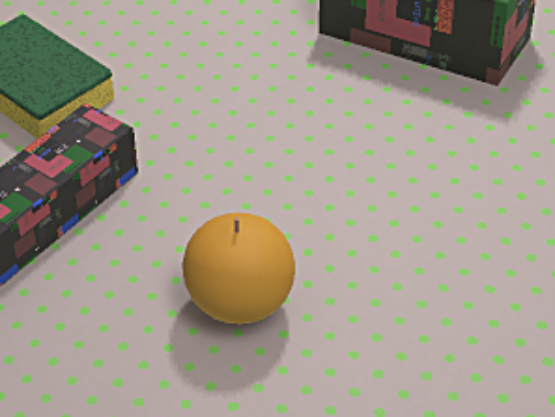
As the crow flies, point [313, 412] to the box seen at [4, 221] is twenty-two centimetres.
Between point [382, 75] and the box seen at [4, 221], the lens is nearest to the box seen at [4, 221].
The distance between the lens and point [350, 4] is ninety-eight centimetres.
Of point [56, 184] and point [552, 17], the lower depth value goes to point [56, 184].
